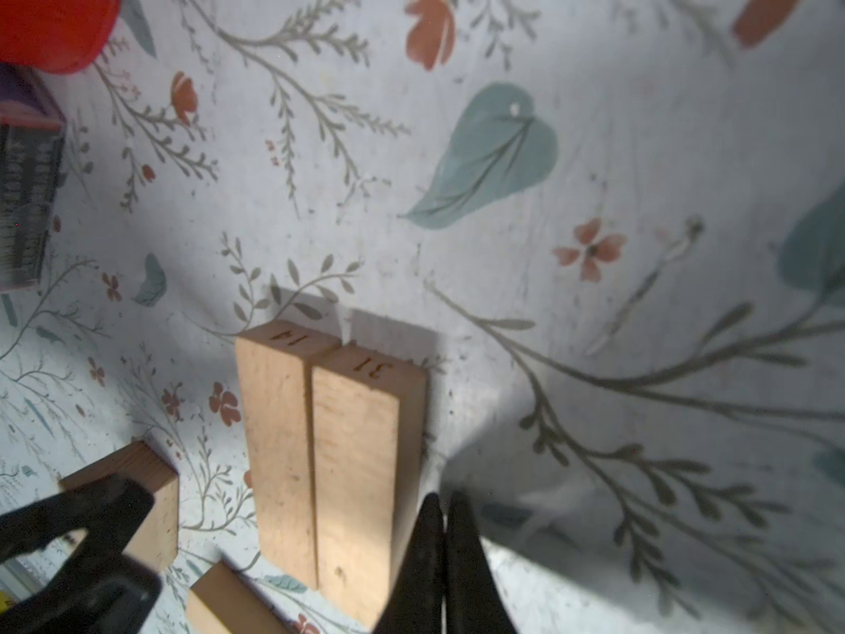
Does a leftward nudge carry the light-tan rectangular wooden brick at x=151, y=547 toward the centre or away from the centre of the image?
Away from the centre.

Suppose a detector swapped the horizontal pixel positions of the light-tan rectangular wooden brick at x=151, y=547 and the tan wood block at x=278, y=351, with x growing rightward. Would the x-value it gives the light-tan rectangular wooden brick at x=151, y=547 be too small or too large?
Too large.

Would panning the wrist camera slightly left bring the tan wood block at x=278, y=351 nearer the image centre?
Yes.

Would a camera move just long enough to touch the light-tan rectangular wooden brick at x=151, y=547 be too short to touch the tan wood block at x=278, y=351?
No.

